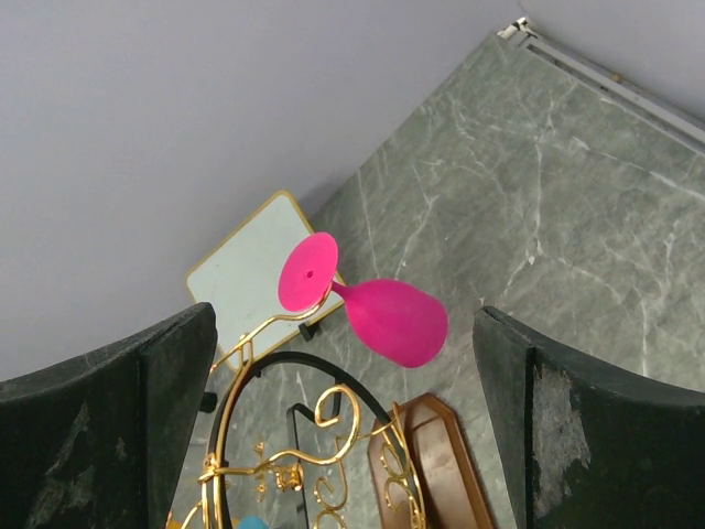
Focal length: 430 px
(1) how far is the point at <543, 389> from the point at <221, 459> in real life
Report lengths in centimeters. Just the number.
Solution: 28.9
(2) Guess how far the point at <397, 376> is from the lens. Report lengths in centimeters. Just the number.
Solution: 59.0
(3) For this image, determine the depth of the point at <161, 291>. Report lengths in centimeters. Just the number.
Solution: 86.5
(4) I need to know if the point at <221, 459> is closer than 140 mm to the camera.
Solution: no
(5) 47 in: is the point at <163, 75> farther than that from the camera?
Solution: no
